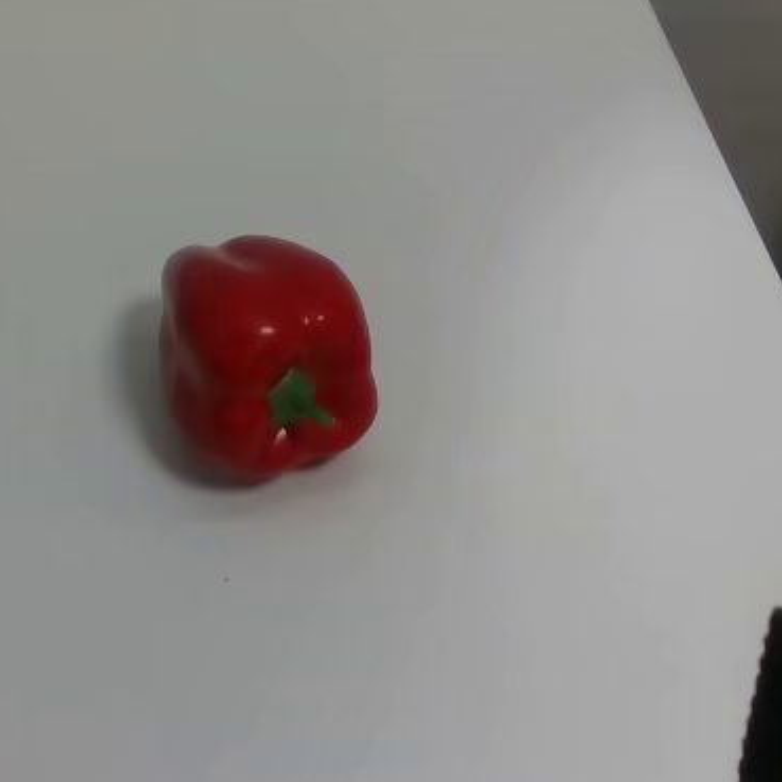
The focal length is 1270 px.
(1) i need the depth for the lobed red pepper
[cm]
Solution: around 42.0cm
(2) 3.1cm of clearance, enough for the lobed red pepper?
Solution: no
